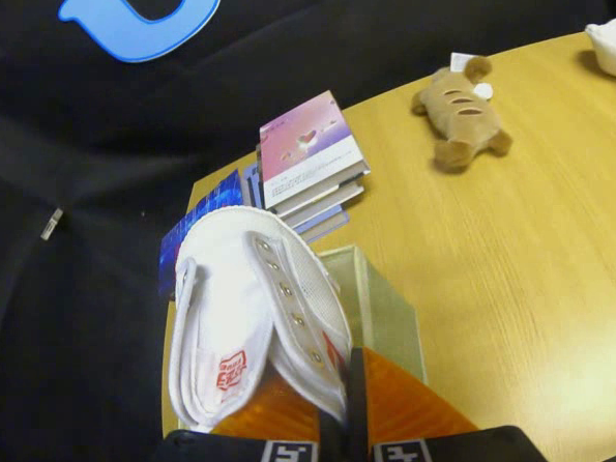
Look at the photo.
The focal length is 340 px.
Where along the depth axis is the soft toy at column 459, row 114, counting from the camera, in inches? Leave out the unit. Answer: 17.0
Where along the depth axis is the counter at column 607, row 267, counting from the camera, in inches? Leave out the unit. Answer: 10.7
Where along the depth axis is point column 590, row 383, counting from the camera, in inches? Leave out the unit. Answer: 8.7
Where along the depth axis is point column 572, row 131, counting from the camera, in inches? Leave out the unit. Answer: 14.9
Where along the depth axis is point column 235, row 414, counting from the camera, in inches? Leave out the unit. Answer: 3.7
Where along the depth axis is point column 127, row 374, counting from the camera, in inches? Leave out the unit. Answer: 30.2
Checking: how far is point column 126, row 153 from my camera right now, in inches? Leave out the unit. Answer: 30.7
